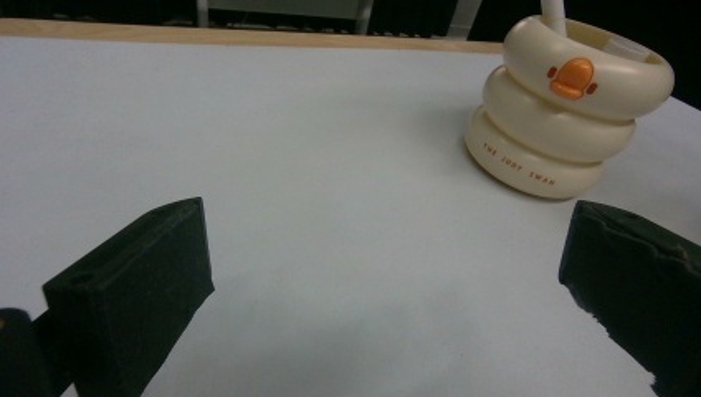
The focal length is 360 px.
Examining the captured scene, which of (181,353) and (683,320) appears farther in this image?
(181,353)

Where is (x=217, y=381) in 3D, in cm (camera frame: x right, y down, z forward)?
(-4.8, 6.6, 12.9)

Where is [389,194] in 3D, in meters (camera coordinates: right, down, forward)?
(0.024, -0.003, 0.226)

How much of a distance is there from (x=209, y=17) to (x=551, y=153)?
165.7cm

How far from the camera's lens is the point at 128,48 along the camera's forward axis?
298mm

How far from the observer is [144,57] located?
292 millimetres

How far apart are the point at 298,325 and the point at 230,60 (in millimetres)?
259

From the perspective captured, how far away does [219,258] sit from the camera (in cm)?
16.7

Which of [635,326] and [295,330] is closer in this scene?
[635,326]

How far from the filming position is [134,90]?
25.5 cm

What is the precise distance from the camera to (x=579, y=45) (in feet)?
0.660

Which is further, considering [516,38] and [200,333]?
[516,38]

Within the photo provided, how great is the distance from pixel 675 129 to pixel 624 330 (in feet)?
1.636

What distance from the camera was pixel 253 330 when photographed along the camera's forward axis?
0.146 m

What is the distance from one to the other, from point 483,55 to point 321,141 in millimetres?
343

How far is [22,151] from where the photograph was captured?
7.50 inches

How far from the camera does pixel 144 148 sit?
212 millimetres

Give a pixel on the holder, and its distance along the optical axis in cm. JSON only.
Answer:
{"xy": [571, 116], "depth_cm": 21.3}
